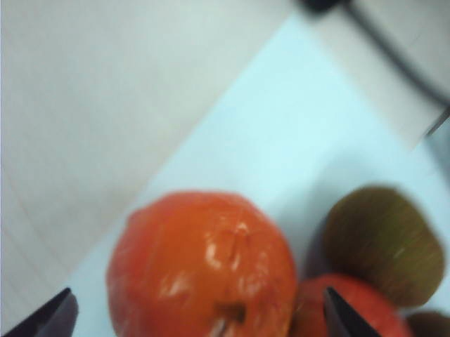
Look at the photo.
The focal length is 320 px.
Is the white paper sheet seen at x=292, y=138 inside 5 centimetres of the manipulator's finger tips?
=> no
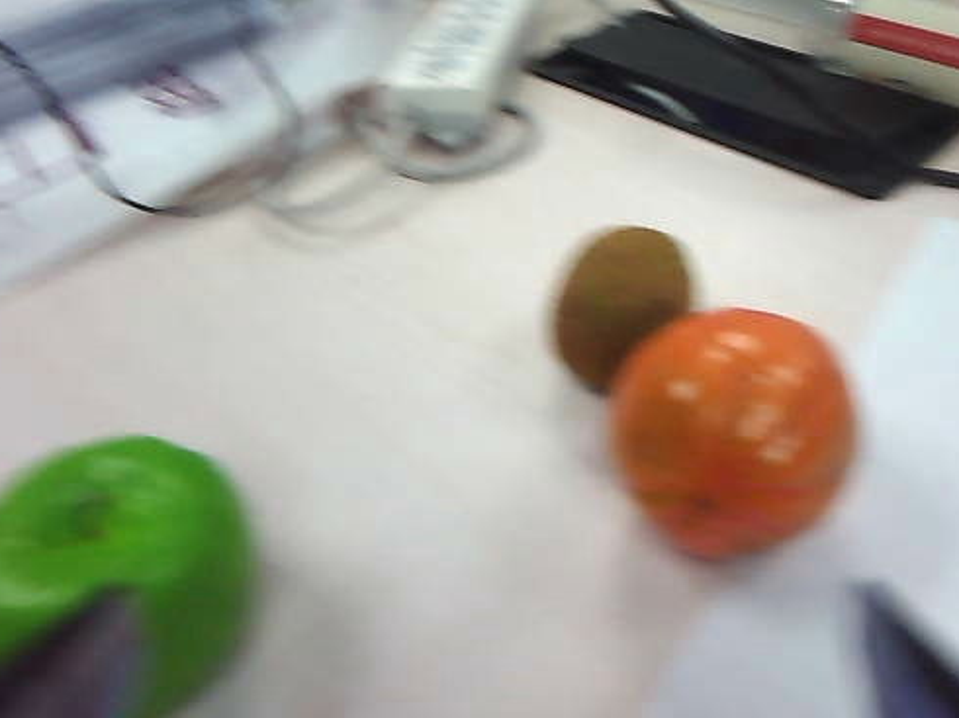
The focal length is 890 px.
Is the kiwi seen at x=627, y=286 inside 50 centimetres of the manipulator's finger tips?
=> yes
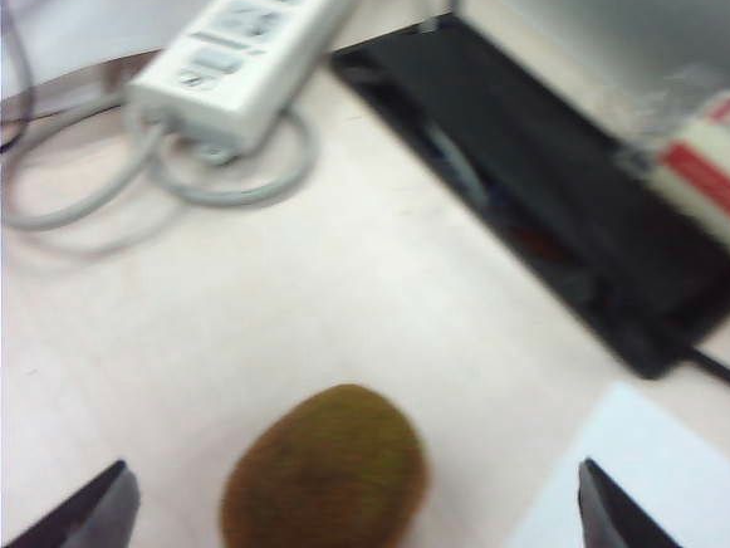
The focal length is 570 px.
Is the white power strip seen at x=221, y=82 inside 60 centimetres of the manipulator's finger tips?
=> yes
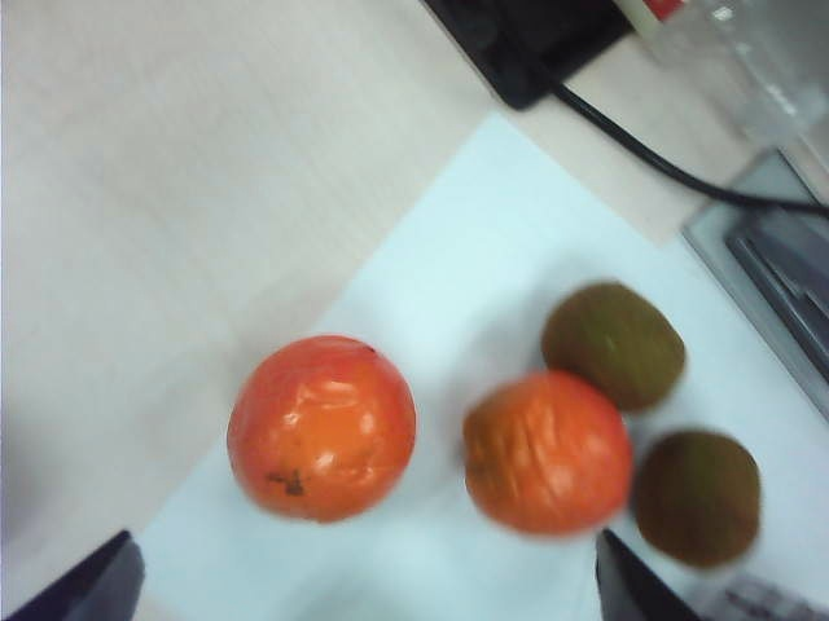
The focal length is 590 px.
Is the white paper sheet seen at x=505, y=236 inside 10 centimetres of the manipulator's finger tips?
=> no
